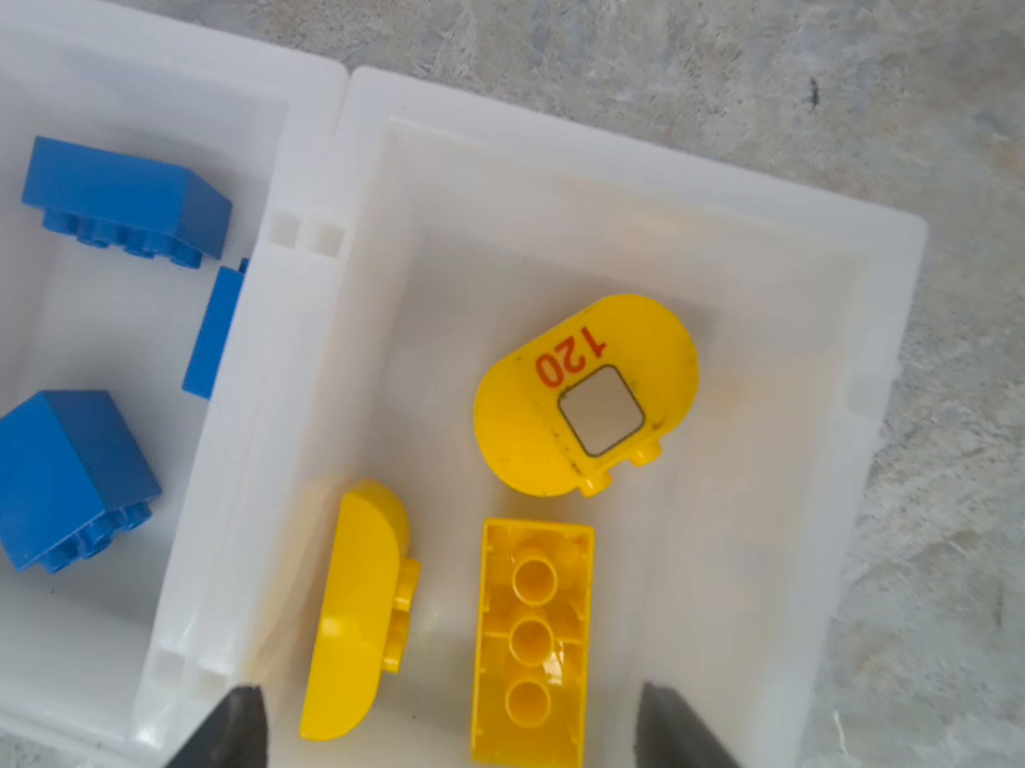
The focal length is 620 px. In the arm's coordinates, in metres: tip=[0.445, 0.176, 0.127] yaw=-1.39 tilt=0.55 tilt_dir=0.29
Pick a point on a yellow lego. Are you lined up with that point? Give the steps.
Yellow lego: at (531, 681)
Going straight down, the gripper lands at: (468, 562)
Error right in the picture ~ 0.018 m
Error up in the picture ~ -0.028 m
Picture right, in the arm's axes = (cos(yaw), sin(yaw)) = (cos(-1.39), sin(-1.39)) = (0.180, -0.984)
Picture up, in the arm's axes = (-sin(yaw), cos(yaw)) = (0.984, 0.180)
Move = error right * picture right + error up * picture up = 0.018 * (0.180, -0.984) + (-0.028) * (0.984, 0.180) = (-0.024, -0.023) m
New position = tip + move = (0.445, 0.176) + (-0.024, -0.023) = (0.421, 0.153) m
Length of the move = sqrt((-0.024)**2 + (-0.023)**2) = 0.033 m
Lined up (within 0.02 m)? 0.033 >= 0.02, so no
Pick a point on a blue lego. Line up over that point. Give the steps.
Blue lego: at (56, 469)
Going straight down, the gripper lands at: (468, 562)
Error right in the picture ~ -0.117 m
Error up in the picture ~ 0.029 m
Picture right, in the arm's axes = (cos(yaw), sin(yaw)) = (cos(-1.39), sin(-1.39)) = (0.180, -0.984)
Picture up, in the arm's axes = (-sin(yaw), cos(yaw)) = (0.984, 0.180)
Move = error right * picture right + error up * picture up = -0.117 * (0.180, -0.984) + 0.029 * (0.984, 0.180) = (0.007, 0.120) m
New position = tip + move = (0.445, 0.176) + (0.007, 0.120) = (0.452, 0.296) m
Length of the move = sqrt(0.007**2 + 0.120**2) = 0.120 m
Already lined up (within 0.02 m)? 0.120 >= 0.02, so no
